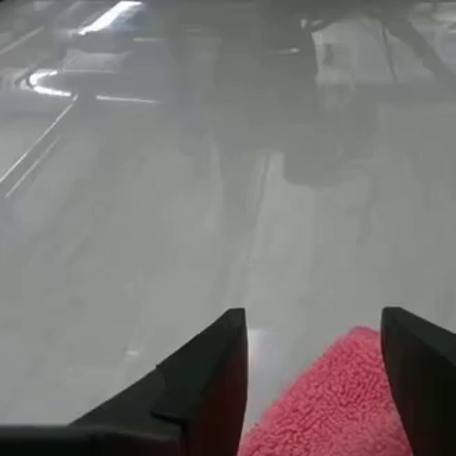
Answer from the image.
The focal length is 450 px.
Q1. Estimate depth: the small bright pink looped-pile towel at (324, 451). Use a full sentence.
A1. The z-distance from the camera to the small bright pink looped-pile towel is 0.15m.

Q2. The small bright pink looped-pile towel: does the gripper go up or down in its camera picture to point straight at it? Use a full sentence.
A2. For the jaws to point directly at the small bright pink looped-pile towel, the camera frame direction is down.

